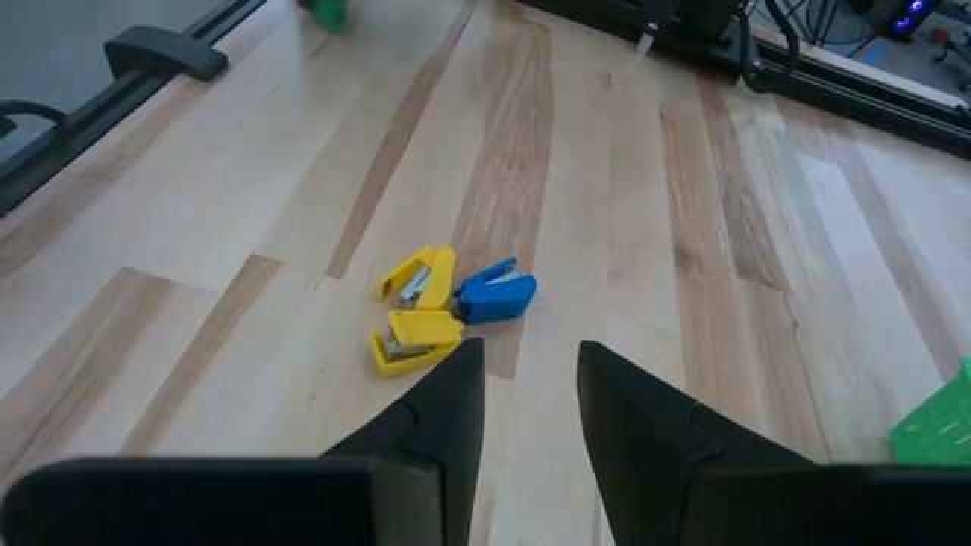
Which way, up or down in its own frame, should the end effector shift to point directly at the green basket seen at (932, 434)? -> Move down.
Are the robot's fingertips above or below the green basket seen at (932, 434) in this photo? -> The robot's fingertips appear above the green basket seen at (932, 434) in the photo.
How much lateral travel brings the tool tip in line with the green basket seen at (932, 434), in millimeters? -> Best guess: 199mm right.
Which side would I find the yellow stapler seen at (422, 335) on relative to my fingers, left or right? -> Easy: left.
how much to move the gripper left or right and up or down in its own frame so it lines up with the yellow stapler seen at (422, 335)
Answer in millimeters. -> Go 38mm left and 41mm down.
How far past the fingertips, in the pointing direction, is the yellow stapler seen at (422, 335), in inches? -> 4in more.
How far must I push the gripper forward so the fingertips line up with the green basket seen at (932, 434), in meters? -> 0.09m.
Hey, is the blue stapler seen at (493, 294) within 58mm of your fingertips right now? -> no
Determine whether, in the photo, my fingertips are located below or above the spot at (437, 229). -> The fingertips appear below the spot at (437, 229) in the photo.
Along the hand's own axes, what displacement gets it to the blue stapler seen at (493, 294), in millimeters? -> Move the gripper 7mm left, 34mm down and 117mm forward.
